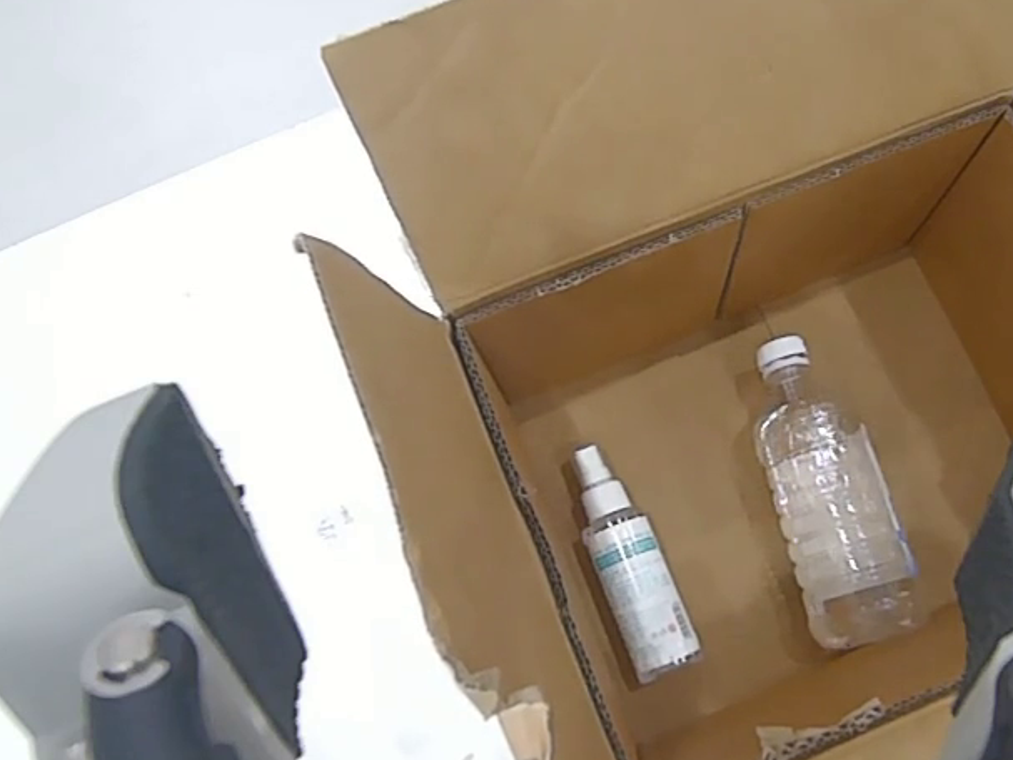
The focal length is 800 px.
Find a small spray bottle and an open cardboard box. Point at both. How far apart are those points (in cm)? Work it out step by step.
Small spray bottle: at (629, 565), depth ~ 45.9 cm
Open cardboard box: at (738, 70), depth ~ 34.9 cm
Offset across the image ~ 24.3 cm
Depth offset = 45.9 - 34.9 = 11.0 cm
Distance = sqrt(offset across the image**2 + depth offset**2) = sqrt(24.3**2 + 11.0**2) = 26.7 cm
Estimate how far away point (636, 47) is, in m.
0.334
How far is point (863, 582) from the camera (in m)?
0.444
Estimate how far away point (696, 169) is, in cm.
36.7
